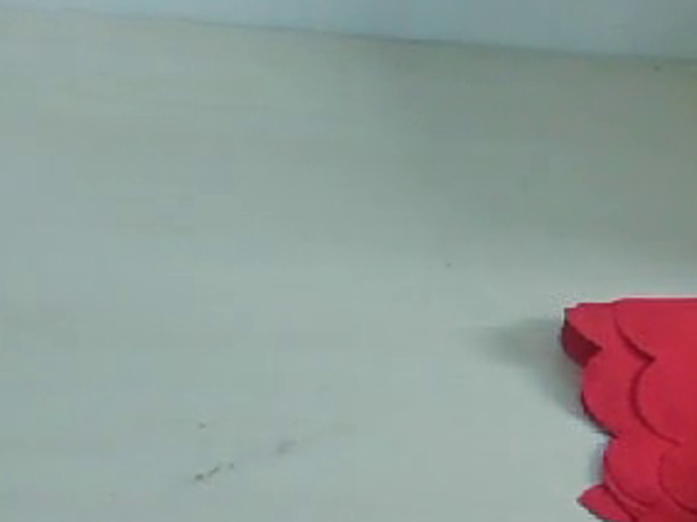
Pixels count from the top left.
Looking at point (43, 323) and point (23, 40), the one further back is point (23, 40).
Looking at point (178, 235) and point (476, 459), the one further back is point (178, 235).
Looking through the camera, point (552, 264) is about 486 mm away.
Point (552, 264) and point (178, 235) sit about 150 mm from each other.
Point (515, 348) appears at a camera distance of 436 mm.
